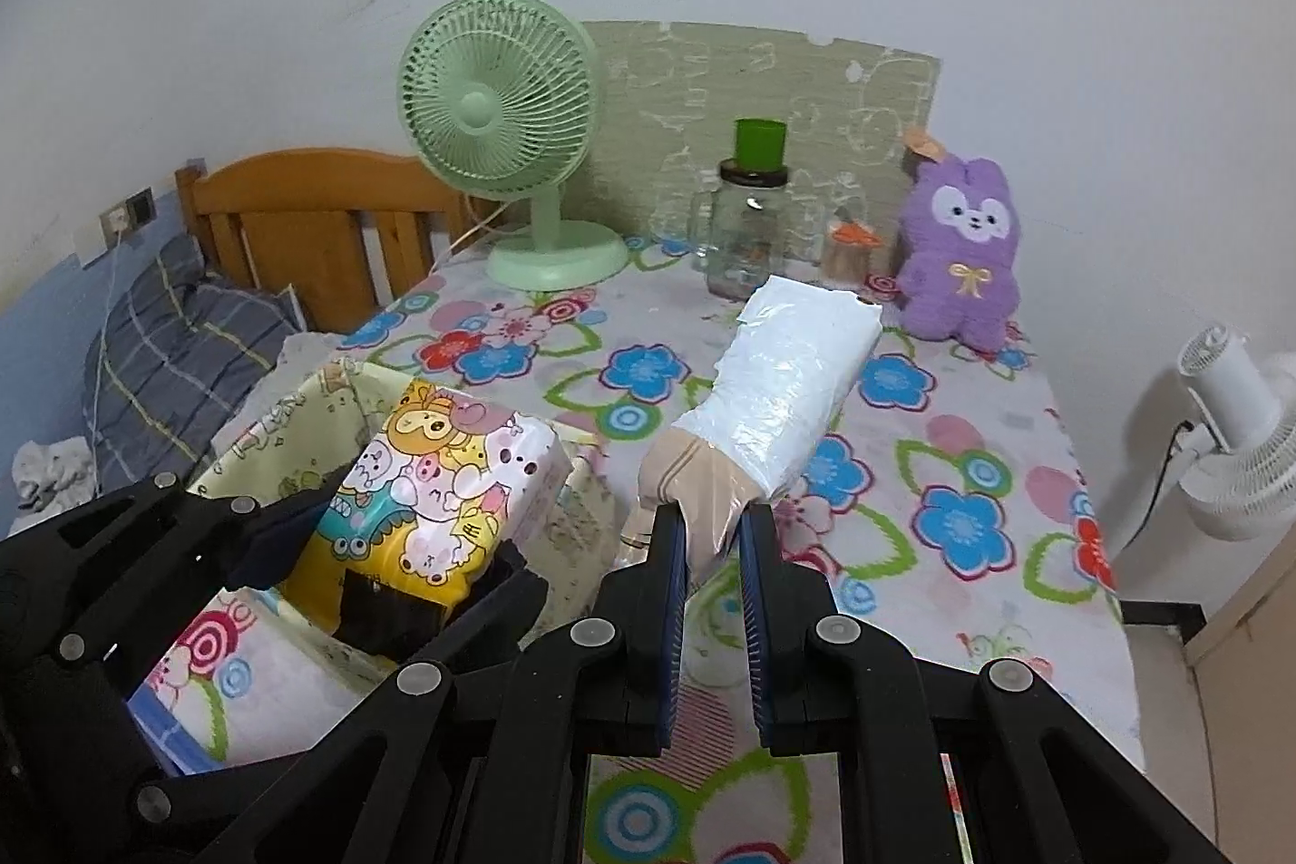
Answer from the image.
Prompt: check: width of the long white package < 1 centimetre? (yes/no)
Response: No

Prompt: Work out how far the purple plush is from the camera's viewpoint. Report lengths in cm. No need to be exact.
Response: About 53 centimetres

